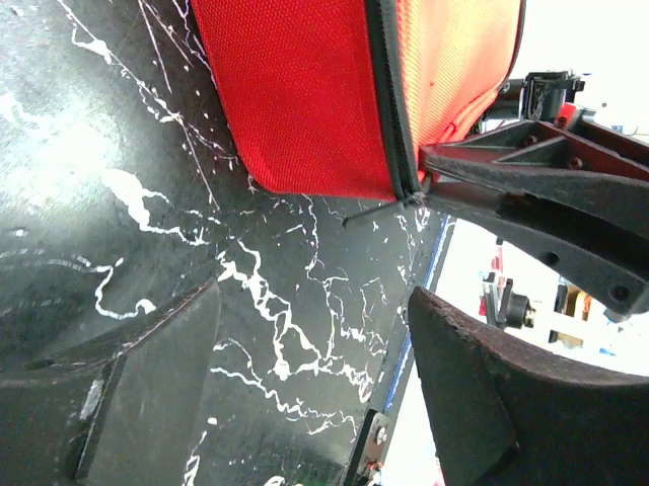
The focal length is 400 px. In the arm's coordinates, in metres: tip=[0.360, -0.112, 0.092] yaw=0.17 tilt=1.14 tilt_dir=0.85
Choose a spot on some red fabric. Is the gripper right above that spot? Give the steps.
Red fabric: pixel (291, 63)
Where the gripper would land: (180, 264)
Gap right in the image ≈ 0.024 m
Gap up in the image ≈ 0.086 m
Image right, in the arm's axes = (cos(yaw), sin(yaw)) = (cos(0.17), sin(0.17)) = (0.986, 0.169)
Image up, in the arm's axes = (-sin(yaw), cos(yaw)) = (-0.169, 0.986)
Move = gap right × image right + gap up × image up = 0.024 × (0.986, 0.169) + 0.086 × (-0.169, 0.986) = (0.009, 0.089) m
Goal = tip + move = (0.360, -0.112) + (0.009, 0.089) = (0.369, -0.023) m
Distance to move = √(0.009² + 0.089²) = 0.089 m
Lined up (within 0.02 m)? 0.089 ≥ 0.02, so no
